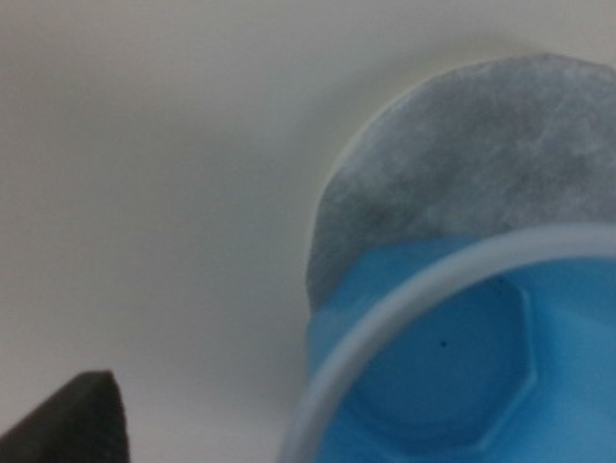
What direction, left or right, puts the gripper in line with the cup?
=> Right.
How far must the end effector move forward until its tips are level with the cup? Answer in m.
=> Approx. 0.061m.
